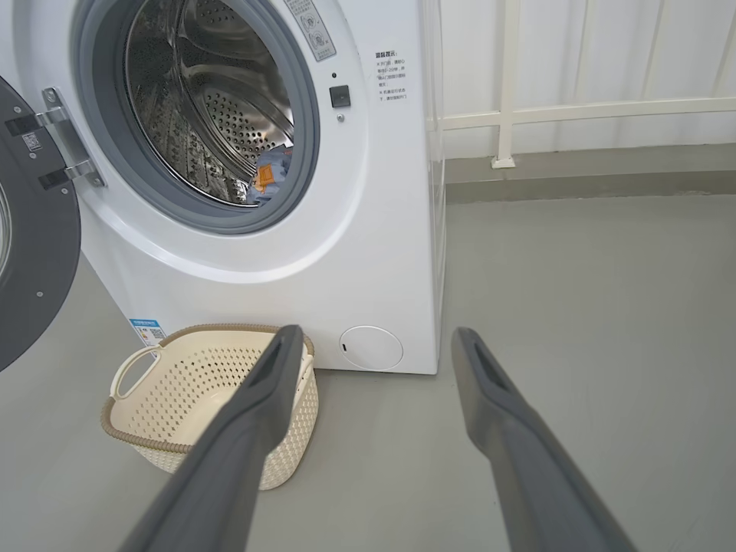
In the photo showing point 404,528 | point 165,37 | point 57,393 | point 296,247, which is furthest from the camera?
point 57,393

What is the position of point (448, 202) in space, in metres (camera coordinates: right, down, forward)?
(0.244, -0.219, 1.129)

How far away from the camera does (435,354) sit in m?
0.575

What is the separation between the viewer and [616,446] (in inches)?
18.75

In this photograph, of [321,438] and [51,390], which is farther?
[51,390]

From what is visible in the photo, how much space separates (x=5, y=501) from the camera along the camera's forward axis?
54.3cm

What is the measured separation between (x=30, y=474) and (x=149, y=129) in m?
0.586

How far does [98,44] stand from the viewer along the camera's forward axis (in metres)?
0.421

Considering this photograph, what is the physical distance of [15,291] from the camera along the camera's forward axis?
0.451 metres

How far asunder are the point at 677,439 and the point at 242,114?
34.01 inches

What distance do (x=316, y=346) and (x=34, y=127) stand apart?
1.553 feet

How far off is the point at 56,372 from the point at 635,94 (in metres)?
1.600

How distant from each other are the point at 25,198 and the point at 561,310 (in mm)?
845

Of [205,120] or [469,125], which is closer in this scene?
[205,120]

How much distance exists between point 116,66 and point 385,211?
1.291 ft

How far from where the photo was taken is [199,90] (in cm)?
69.5

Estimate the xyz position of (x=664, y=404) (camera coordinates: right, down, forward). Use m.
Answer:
(0.413, 0.179, 0.513)

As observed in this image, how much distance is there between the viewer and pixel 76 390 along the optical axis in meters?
0.724

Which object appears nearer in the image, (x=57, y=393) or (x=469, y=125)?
(x=57, y=393)

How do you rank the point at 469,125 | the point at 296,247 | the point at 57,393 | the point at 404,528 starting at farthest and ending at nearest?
the point at 469,125 > the point at 57,393 > the point at 296,247 > the point at 404,528

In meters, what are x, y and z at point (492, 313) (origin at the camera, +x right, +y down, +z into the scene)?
(0.242, 0.073, 0.728)

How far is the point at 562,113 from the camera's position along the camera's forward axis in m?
1.036

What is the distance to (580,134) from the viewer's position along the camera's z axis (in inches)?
45.07
